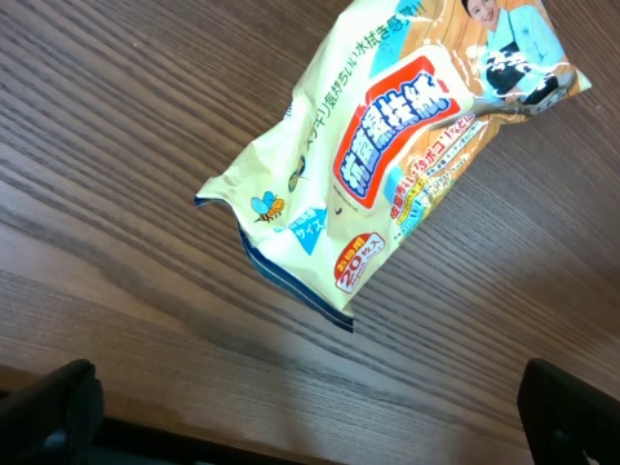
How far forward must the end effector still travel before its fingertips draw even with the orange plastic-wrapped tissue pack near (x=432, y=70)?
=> 15.0 cm.
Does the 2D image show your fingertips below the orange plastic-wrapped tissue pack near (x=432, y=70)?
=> Yes.
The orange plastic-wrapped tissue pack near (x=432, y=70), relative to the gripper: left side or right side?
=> Right.
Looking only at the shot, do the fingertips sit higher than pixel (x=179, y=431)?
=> Yes.
